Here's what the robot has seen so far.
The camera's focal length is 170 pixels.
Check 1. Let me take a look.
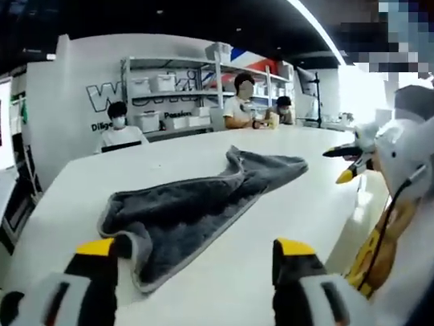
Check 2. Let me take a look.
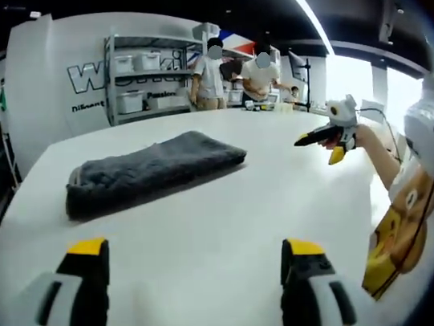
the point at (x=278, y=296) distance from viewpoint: 4.5 in
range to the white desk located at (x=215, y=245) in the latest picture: 7.1 in
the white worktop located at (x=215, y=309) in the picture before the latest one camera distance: 5.4 in
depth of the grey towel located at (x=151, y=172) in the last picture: 11.1 in
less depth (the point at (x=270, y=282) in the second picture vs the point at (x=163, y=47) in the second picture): The point at (x=270, y=282) in the second picture
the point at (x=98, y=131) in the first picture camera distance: 81.4 in
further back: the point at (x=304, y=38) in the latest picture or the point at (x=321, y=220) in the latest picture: The point at (x=304, y=38) in the latest picture
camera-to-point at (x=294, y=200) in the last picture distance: 10.2 in
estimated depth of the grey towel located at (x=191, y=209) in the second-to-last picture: 11.8 in
